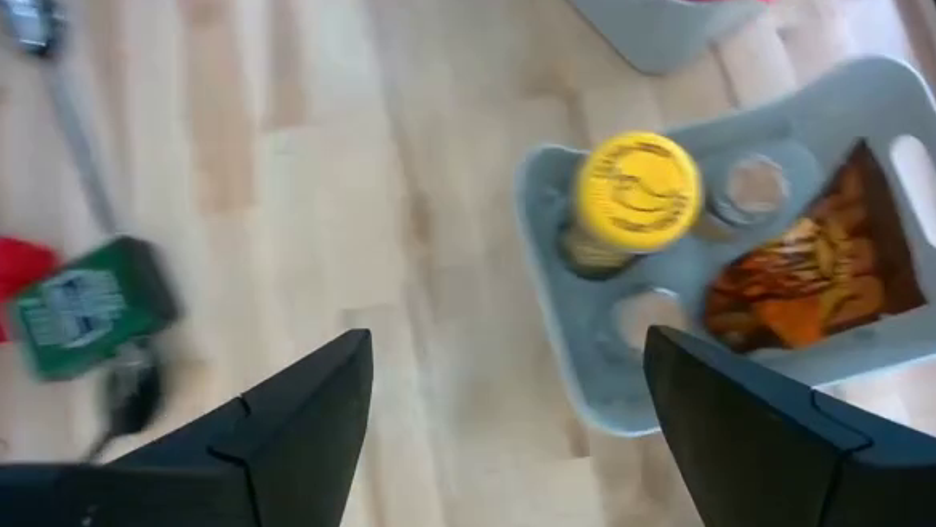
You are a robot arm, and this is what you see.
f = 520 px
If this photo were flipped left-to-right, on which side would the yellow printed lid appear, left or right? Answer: Left.
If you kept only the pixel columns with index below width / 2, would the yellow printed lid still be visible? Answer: No.
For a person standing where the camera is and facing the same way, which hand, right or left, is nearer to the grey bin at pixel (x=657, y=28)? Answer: Right.
